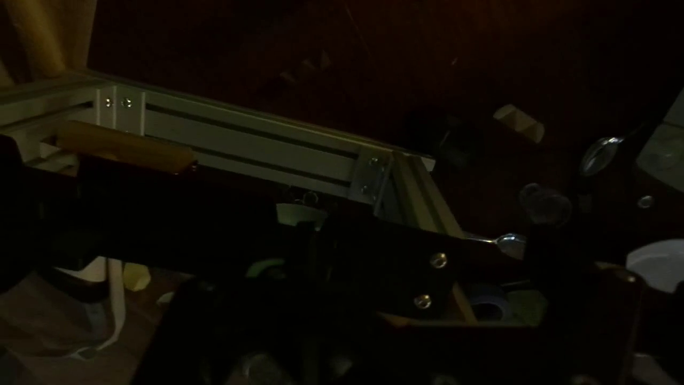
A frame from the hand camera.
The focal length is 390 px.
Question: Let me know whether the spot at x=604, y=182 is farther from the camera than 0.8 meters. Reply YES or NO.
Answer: NO

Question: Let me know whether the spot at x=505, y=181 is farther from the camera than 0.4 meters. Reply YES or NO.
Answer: YES

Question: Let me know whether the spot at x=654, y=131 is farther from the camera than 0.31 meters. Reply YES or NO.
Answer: YES

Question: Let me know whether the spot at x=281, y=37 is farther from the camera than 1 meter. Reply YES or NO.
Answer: NO

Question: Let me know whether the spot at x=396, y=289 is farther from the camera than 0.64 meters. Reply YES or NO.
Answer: NO

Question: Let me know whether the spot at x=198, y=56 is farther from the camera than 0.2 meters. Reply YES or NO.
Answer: YES

